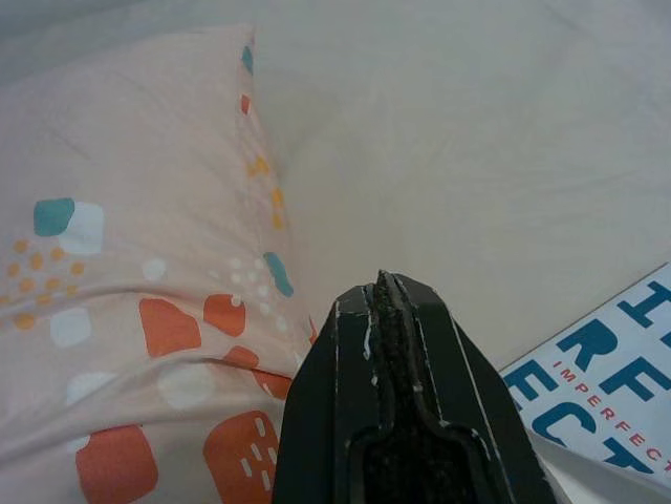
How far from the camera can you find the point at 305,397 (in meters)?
0.067

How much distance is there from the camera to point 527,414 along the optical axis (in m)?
0.272

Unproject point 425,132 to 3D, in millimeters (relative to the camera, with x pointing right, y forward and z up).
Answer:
(88, 430, 125)

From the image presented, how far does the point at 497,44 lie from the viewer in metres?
0.490

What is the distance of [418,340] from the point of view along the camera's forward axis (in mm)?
72

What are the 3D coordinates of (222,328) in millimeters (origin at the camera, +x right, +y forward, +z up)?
(-56, 203, -35)

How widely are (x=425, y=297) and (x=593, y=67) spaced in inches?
19.65

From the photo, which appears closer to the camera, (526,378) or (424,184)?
(526,378)

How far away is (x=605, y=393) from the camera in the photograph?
0.895ft

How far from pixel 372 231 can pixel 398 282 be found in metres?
0.284

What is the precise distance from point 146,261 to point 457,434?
0.188 metres

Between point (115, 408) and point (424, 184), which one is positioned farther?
point (424, 184)

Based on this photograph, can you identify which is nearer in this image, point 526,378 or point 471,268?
point 526,378

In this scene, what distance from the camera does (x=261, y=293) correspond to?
23.0 centimetres

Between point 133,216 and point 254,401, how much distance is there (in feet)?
0.382

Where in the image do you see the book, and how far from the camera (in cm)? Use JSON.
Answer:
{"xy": [608, 378], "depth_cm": 27.8}

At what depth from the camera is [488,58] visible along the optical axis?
1.570 ft

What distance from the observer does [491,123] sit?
1.398ft
